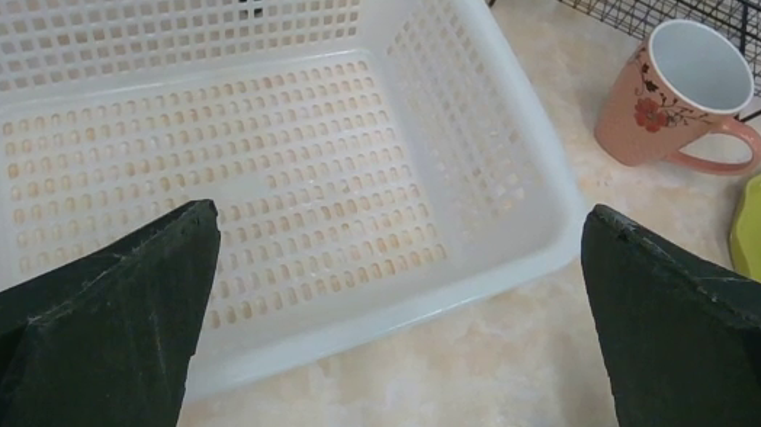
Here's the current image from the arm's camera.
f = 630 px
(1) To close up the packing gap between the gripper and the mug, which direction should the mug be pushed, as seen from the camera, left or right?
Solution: left
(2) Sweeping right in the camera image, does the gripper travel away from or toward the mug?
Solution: toward
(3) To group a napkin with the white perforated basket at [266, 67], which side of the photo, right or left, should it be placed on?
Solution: left
